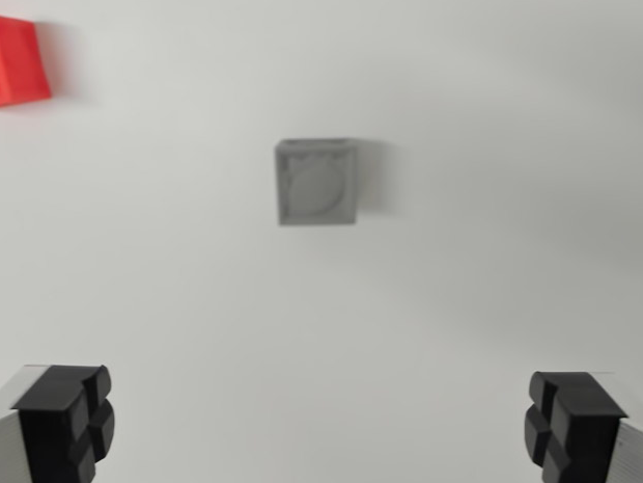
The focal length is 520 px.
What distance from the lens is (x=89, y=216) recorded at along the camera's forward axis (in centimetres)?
41.4

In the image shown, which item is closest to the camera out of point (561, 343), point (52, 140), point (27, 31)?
point (27, 31)

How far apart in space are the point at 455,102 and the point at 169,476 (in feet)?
1.326

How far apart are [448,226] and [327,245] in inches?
3.82

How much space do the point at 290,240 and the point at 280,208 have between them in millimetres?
65

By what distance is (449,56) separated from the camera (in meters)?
0.380

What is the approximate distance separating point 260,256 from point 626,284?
0.298 meters

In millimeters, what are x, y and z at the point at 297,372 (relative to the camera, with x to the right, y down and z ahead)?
(-21, 112, 449)

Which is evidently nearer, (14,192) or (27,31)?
(27,31)

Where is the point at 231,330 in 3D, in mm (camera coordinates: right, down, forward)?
(-75, 74, 439)

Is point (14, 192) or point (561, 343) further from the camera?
point (561, 343)

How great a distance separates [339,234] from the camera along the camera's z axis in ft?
1.364

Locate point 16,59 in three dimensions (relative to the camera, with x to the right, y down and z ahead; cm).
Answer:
(-20.0, -11.9, 35.1)

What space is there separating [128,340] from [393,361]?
223 mm

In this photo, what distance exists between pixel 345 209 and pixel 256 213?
8.6 centimetres

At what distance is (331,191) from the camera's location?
1.165ft

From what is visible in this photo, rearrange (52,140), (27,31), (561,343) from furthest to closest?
(561,343)
(52,140)
(27,31)

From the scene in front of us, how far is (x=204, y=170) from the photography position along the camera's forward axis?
1.324 feet

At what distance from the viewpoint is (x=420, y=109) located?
39.0cm

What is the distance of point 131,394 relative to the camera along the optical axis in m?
0.457

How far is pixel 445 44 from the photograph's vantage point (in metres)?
0.377

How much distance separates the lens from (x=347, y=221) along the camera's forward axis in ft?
1.184

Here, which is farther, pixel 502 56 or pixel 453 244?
pixel 453 244
